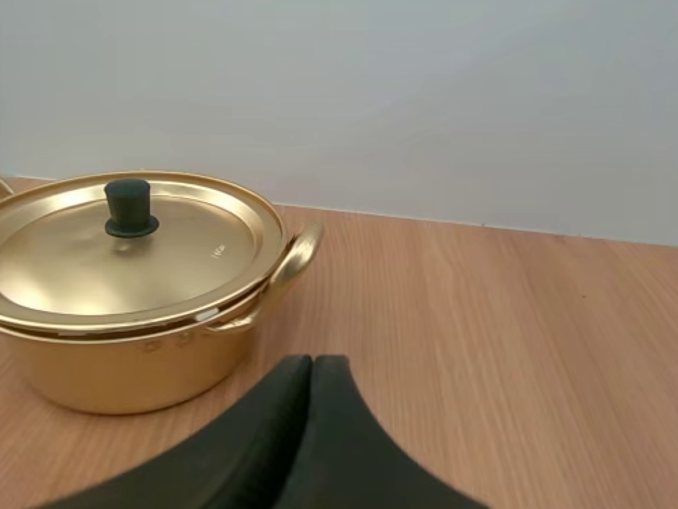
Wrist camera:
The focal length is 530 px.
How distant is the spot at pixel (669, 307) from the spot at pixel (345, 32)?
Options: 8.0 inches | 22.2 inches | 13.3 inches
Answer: 13.3 inches
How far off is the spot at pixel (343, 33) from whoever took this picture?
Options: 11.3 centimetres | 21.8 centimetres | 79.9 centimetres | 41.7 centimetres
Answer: 41.7 centimetres
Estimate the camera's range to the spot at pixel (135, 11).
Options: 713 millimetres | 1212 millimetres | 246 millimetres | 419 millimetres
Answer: 419 millimetres
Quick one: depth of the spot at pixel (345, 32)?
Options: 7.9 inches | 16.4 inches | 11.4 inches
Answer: 16.4 inches
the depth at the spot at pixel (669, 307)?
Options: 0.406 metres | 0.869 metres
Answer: 0.406 metres
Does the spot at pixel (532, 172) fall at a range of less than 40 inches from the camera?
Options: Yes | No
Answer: Yes
